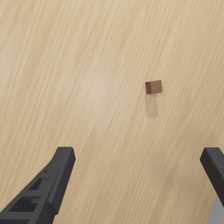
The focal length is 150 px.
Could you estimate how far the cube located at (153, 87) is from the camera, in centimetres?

33.8

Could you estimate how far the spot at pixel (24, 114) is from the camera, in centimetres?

31.4

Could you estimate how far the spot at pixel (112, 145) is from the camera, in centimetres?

35.9

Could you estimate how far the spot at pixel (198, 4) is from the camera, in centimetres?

37.4

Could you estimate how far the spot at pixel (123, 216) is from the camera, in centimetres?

38.4

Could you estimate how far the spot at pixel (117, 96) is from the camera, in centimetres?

35.1

